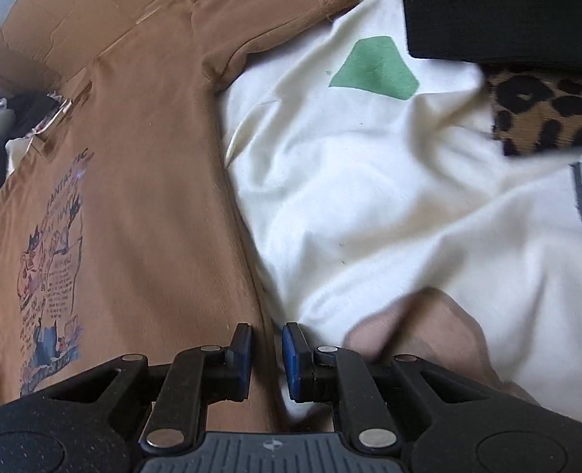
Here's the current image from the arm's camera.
Prompt: How far away does the point at (567, 358) sit from the point where this was shot?
A. 9 cm
B. 6 cm
Response: A

Prompt: Distance of the point at (53, 193) from the lens?
A. 77 cm
B. 40 cm
Response: B

Prompt: How far off is the point at (80, 215) from the point at (567, 358)?
A. 68 cm
B. 22 cm
C. 39 cm
D. 13 cm
Response: C

